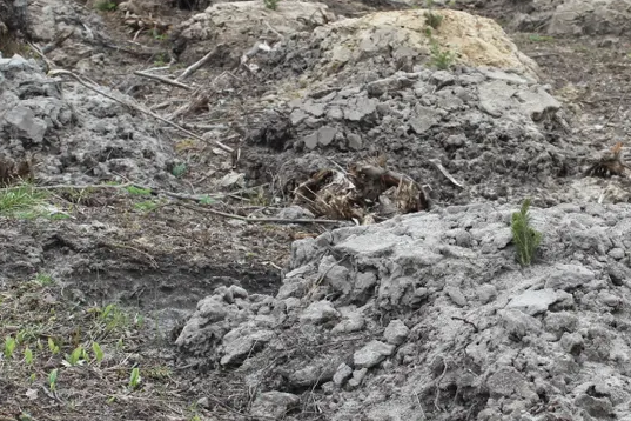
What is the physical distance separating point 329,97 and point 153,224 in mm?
1458

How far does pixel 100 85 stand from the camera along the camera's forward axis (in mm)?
6828

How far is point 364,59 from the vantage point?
20.4ft

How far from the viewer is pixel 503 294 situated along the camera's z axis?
3150 millimetres

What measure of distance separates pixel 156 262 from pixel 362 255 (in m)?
0.87

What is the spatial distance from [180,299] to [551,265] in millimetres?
1234

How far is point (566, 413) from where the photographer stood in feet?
9.13

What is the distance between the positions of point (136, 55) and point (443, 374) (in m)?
5.12

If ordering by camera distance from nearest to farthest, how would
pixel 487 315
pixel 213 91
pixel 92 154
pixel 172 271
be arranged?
pixel 487 315
pixel 172 271
pixel 92 154
pixel 213 91

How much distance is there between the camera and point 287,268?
408cm

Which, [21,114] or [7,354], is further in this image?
[21,114]

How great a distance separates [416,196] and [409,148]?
63cm

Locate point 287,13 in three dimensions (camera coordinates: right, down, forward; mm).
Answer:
(-169, -1182, 7723)

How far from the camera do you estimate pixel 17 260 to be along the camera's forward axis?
4.07 meters

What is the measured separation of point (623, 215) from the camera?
3.60m

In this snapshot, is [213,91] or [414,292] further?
[213,91]

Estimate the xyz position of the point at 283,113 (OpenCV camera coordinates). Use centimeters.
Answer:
(-14, -42, 558)

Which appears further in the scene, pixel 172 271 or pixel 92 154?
pixel 92 154

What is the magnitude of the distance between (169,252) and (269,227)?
1.66ft

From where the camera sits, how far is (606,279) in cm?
316

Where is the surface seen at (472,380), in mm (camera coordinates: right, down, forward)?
(353, 380, 2888)

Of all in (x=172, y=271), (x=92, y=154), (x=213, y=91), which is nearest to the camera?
(x=172, y=271)

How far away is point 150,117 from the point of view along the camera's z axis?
5.71 m
